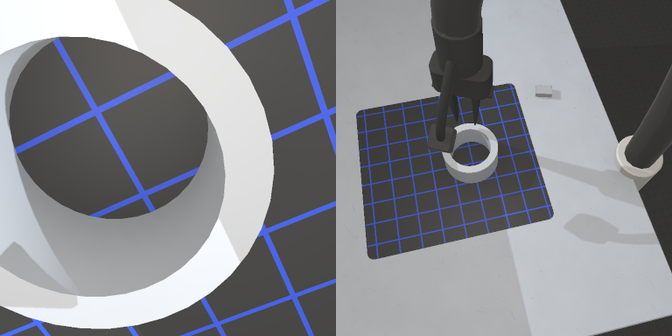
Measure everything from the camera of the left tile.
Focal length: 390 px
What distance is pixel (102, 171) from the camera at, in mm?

Approximately 155 mm.

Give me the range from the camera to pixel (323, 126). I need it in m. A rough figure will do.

Around 0.15 m.

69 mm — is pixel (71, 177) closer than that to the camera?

no

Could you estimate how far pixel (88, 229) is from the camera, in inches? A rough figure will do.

It's roughly 6 in from the lens.

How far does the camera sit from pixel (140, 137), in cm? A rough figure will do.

15 cm.

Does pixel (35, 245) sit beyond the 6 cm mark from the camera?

yes

